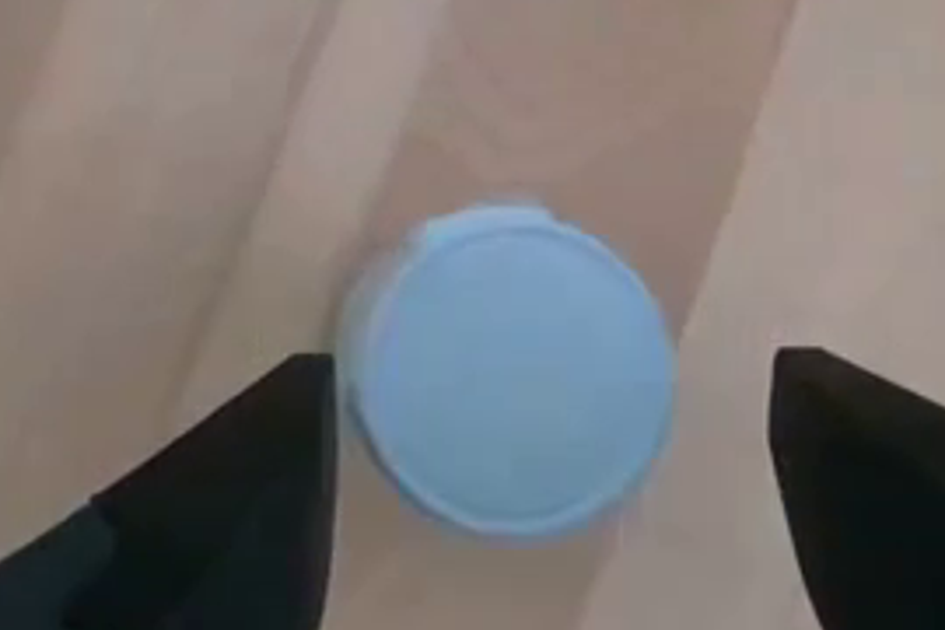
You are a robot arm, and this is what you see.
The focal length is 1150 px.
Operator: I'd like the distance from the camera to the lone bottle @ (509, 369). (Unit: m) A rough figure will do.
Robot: ~0.09 meters.
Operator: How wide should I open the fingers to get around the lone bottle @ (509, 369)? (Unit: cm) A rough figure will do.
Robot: ~3 centimeters.
